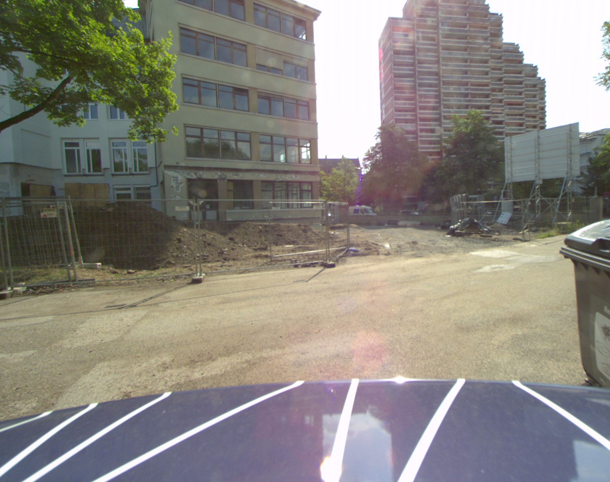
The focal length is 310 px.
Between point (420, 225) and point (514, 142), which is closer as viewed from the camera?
point (514, 142)

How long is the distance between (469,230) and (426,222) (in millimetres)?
13527

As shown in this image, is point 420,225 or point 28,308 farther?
point 420,225

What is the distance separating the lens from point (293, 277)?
8.76 m

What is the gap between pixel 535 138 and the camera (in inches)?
760

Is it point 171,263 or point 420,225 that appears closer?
point 171,263

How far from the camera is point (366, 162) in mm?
38767

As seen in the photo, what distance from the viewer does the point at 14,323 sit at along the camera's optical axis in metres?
6.15

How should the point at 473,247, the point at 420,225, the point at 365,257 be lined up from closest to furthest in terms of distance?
the point at 365,257
the point at 473,247
the point at 420,225

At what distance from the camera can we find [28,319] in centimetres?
630

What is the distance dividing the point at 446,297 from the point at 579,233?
47.3 ft

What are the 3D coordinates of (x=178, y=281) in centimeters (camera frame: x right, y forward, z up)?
(-290, 812, -94)

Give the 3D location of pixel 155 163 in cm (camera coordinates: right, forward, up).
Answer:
(-1283, 3008, 697)

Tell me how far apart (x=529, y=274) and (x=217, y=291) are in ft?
26.2

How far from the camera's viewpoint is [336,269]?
9.61 m

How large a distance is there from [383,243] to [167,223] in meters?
10.3

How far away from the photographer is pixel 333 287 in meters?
7.31

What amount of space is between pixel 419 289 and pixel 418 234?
646 inches

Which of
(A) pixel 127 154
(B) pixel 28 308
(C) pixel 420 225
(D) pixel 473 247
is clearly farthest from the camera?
(A) pixel 127 154

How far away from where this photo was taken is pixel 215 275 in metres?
9.36

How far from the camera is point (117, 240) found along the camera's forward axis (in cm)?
1118

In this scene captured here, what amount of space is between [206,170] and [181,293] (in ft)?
67.9

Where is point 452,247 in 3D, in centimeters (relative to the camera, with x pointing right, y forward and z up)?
(721, 1423, -32)
